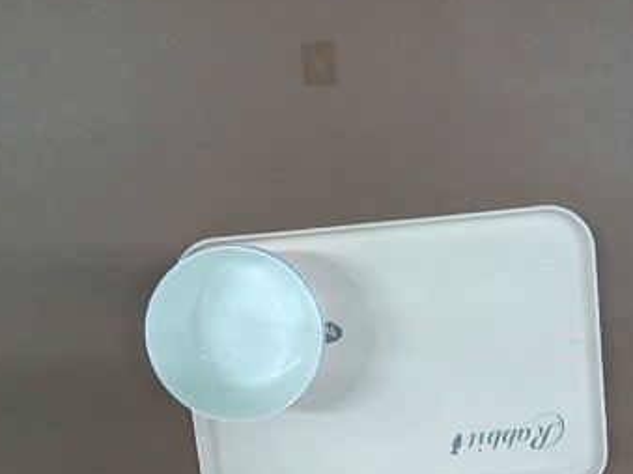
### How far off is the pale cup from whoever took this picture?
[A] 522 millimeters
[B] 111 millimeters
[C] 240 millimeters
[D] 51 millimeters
[A] 522 millimeters

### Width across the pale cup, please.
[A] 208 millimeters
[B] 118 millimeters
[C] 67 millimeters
[B] 118 millimeters

